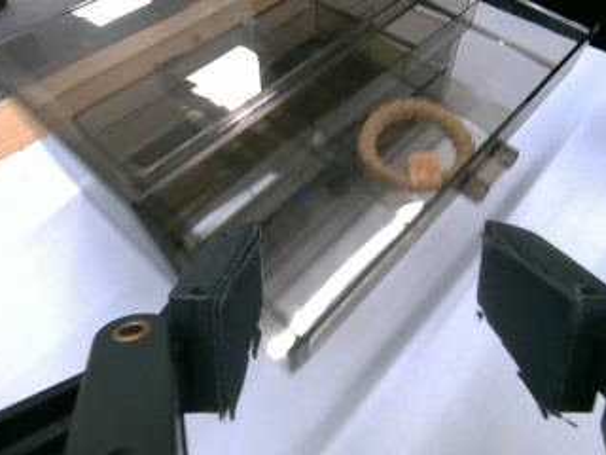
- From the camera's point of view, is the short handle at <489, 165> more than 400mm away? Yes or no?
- No
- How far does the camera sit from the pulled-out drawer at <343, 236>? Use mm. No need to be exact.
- The depth is 254mm.
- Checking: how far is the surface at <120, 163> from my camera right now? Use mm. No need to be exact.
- The surface at <120, 163> sits about 151mm away.
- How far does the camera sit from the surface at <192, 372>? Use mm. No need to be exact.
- 73mm or so.
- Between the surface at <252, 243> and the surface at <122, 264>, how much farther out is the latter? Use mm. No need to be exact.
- Around 156mm deeper.
